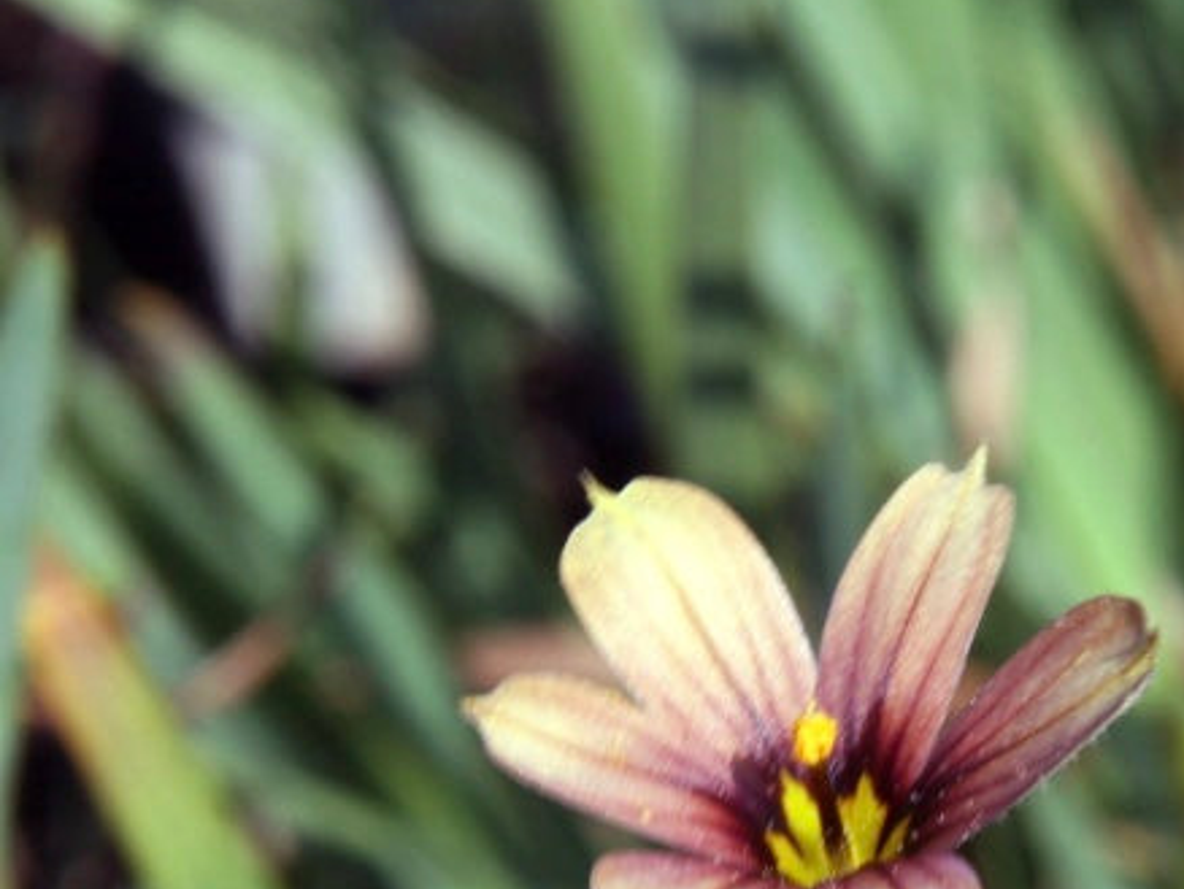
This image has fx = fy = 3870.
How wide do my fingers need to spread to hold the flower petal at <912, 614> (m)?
approx. 0.006 m

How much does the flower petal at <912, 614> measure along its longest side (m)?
approx. 0.013 m

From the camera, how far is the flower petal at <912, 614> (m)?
approx. 0.163 m

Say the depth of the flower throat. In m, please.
approx. 0.171 m

